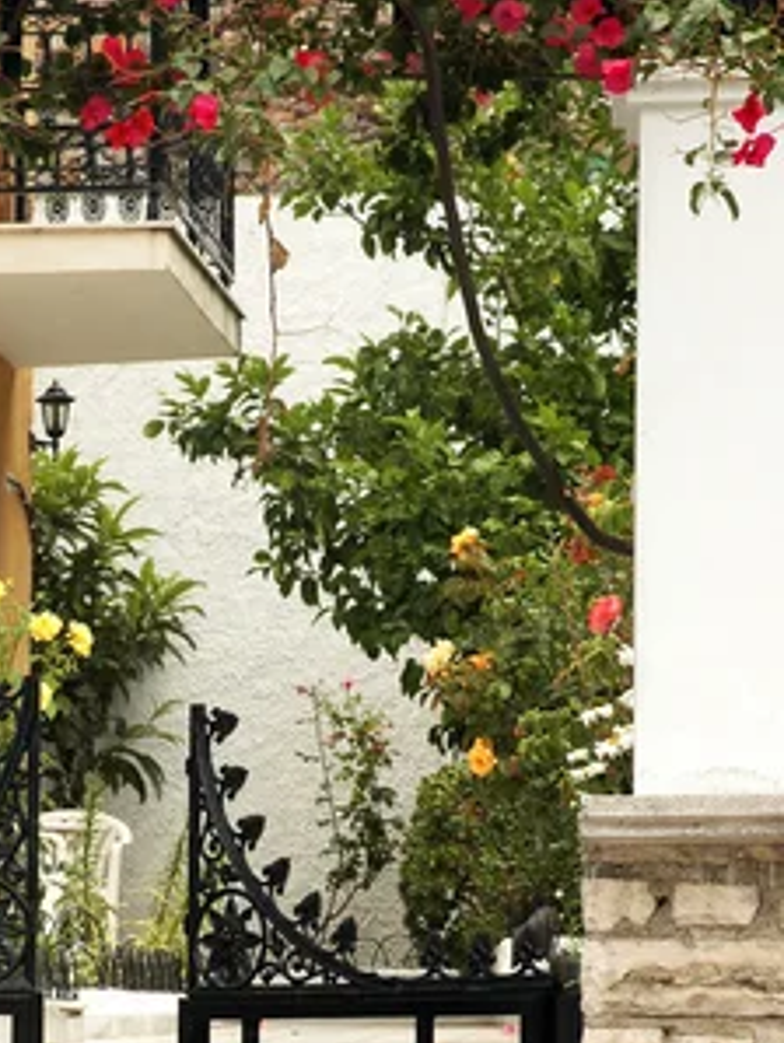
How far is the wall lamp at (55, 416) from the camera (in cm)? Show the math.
Endpoints: (59, 382), (45, 446)
True size ~ 29.7 cm
Size in the image = sqrt((59 - 45)**2 + (446 - 382)**2) = 66 px
Focal length ~ 3620 px
Distance from the camera = focal length * true size / size in the image = 3620 * 29.7 / 66 = 1629.0 cm
